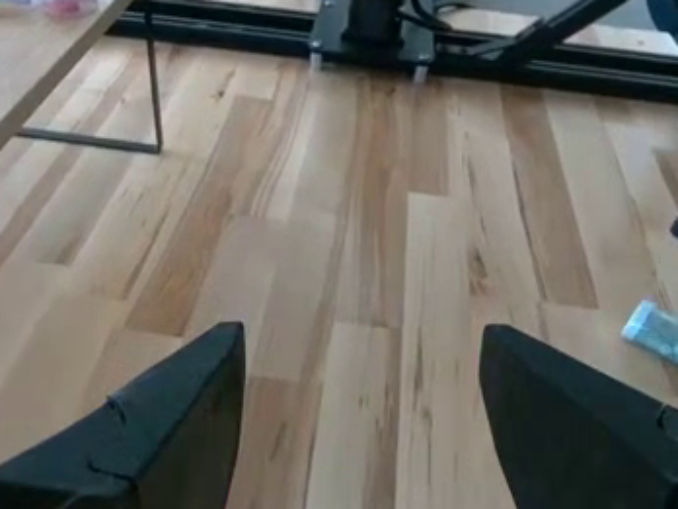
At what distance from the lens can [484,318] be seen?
41.9cm

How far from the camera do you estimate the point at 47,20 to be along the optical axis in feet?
1.170

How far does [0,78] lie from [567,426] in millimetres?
320

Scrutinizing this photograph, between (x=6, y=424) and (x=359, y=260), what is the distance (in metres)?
0.241

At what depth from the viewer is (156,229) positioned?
17.89 inches

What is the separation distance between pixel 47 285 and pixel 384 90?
37.4 centimetres

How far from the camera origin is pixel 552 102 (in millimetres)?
643

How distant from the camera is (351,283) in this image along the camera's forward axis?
1.418 ft

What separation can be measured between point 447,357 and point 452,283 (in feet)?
0.212

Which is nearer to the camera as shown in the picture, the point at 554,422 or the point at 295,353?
the point at 554,422

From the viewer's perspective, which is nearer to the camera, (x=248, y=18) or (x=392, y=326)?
(x=392, y=326)

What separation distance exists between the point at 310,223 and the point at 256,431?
17.7cm

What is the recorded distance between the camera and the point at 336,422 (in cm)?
35.3

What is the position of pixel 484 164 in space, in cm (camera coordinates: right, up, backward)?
(12.5, 7.8, -55.0)

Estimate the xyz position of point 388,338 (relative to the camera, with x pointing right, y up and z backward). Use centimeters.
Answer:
(3.1, -5.3, -39.9)

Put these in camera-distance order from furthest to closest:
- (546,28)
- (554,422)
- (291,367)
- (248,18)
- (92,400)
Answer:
(248,18), (546,28), (291,367), (92,400), (554,422)

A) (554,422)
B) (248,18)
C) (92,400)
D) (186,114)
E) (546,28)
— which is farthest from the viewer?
(248,18)

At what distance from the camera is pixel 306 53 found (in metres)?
0.661

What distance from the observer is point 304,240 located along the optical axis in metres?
0.458

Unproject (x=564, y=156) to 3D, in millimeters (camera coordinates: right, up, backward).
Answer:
(200, 87, -568)

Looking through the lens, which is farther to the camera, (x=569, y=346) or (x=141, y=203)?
(x=141, y=203)

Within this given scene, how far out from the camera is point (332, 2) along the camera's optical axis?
70.7cm

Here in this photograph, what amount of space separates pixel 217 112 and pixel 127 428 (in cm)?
53.5
